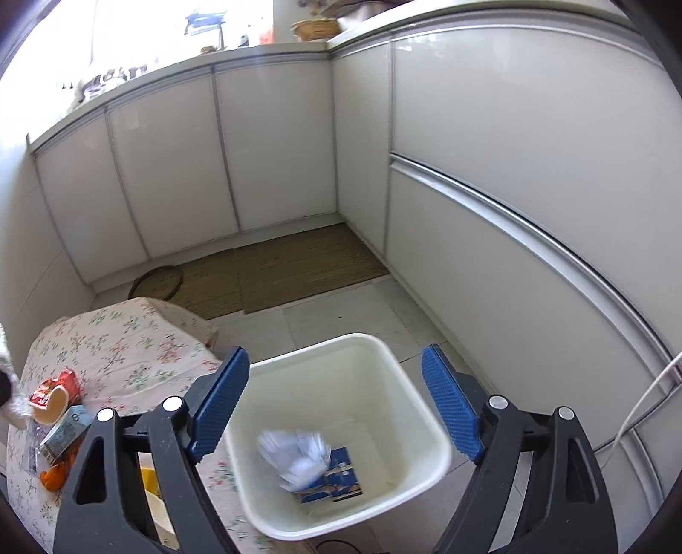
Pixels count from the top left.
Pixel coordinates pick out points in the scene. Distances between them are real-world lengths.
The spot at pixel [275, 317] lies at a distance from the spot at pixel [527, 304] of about 24.7 inches.
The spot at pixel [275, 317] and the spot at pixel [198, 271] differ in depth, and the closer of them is the spot at pixel [275, 317].
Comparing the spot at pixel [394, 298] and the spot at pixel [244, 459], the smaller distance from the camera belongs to the spot at pixel [244, 459].
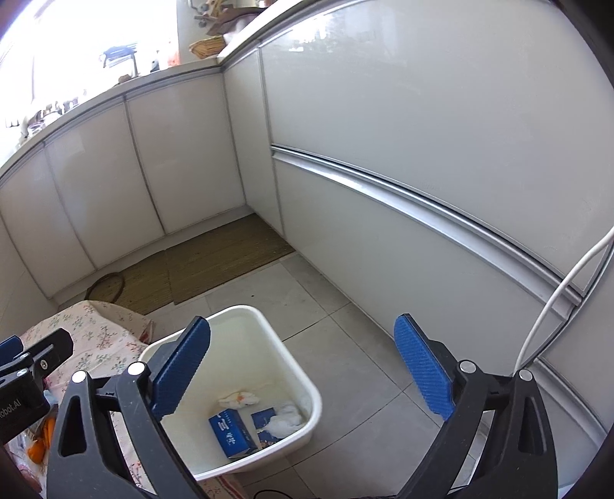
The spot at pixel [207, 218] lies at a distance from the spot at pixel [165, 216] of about 7.8 inches.
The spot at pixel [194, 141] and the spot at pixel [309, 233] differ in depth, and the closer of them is the spot at pixel [309, 233].
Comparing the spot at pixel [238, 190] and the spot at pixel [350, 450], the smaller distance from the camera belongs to the spot at pixel [350, 450].
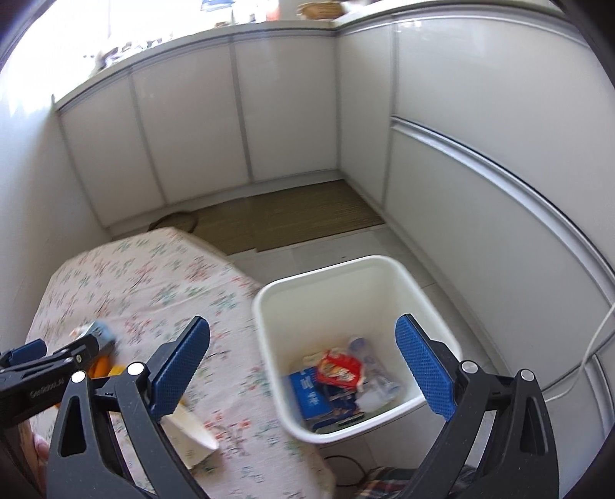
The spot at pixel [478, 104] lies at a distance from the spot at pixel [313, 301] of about 18.7 inches.
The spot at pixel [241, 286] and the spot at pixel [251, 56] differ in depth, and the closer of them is the spot at pixel [241, 286].
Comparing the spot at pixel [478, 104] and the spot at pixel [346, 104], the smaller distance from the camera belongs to the spot at pixel [478, 104].
